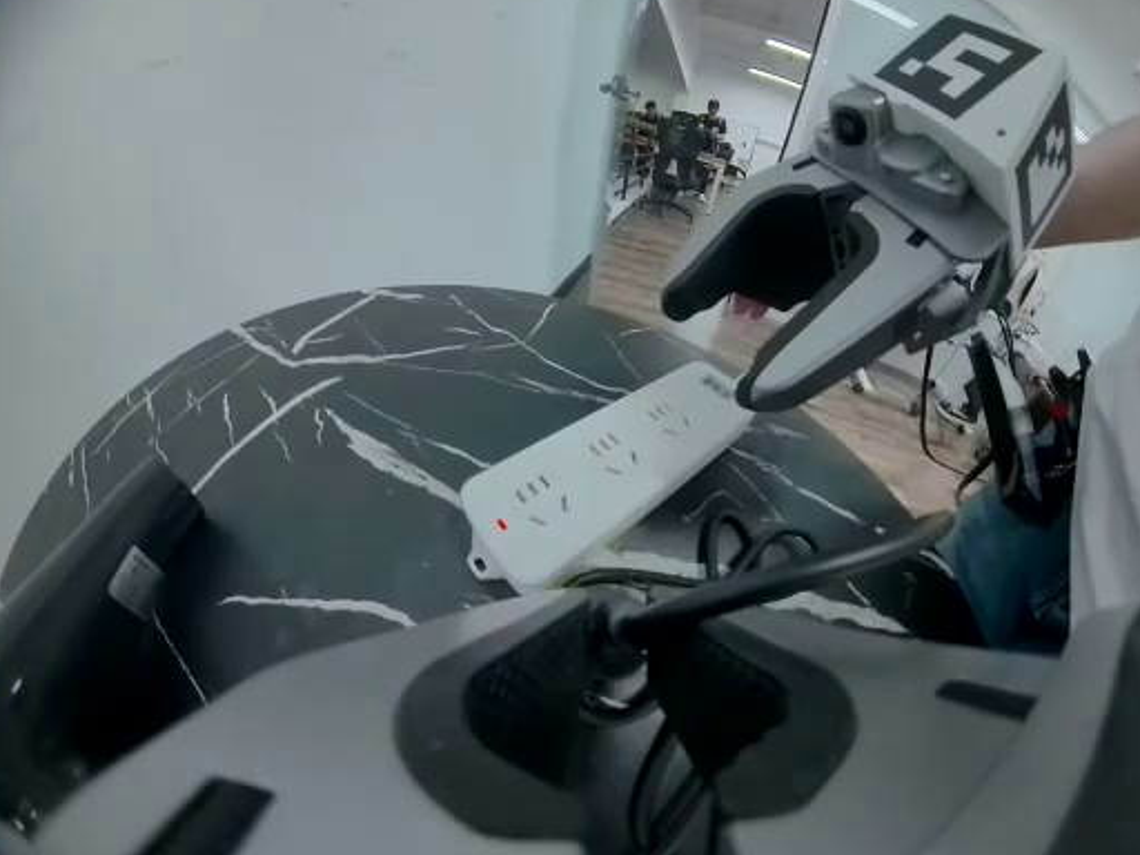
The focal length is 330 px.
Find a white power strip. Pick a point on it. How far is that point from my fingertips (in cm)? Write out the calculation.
Where the fingertips would meet: pixel (637, 584), depth: about 11.0 cm
White power strip: pixel (566, 495), depth: about 14.1 cm
Ahead = object depth - fingertip depth = 14.1 - 11.0 = 3.1 cm
Right of the fingertips: about -2.8 cm
Down from the fingertips: about -2.6 cm
Distance = sqrt(ahead^2 + right^2 + down^2) = sqrt(3.1^2 + (-2.8)^2 + (-2.6)^2) = 4.9 cm
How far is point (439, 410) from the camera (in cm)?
19.6
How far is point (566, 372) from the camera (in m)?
0.24
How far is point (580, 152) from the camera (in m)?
1.21
